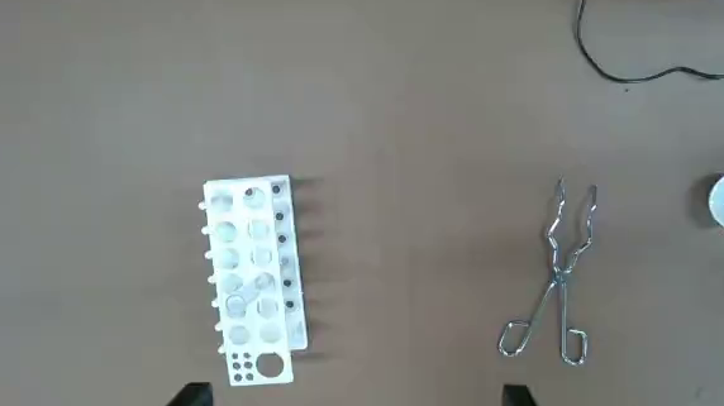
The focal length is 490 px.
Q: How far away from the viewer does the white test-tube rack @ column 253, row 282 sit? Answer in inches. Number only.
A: 20.4
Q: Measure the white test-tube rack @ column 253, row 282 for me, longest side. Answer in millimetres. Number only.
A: 223
